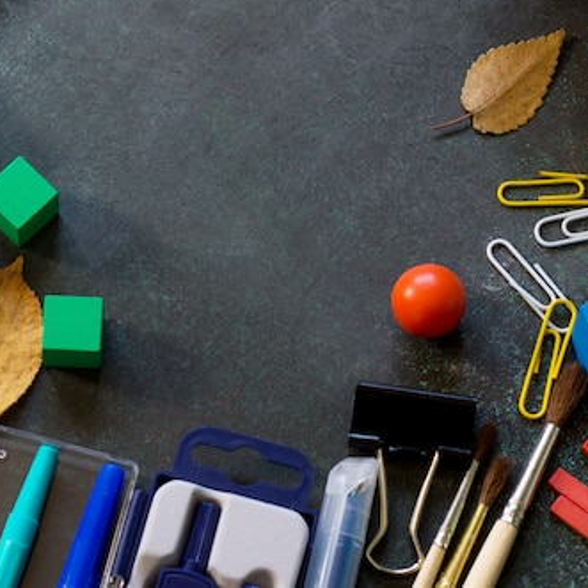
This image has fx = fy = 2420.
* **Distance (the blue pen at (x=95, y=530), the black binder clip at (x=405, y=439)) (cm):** 10
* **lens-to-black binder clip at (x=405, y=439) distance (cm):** 72
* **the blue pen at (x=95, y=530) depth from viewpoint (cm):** 70
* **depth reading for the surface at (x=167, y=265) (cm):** 75
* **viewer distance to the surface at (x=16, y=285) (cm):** 75
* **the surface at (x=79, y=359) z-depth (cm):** 73
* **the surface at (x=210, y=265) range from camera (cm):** 75
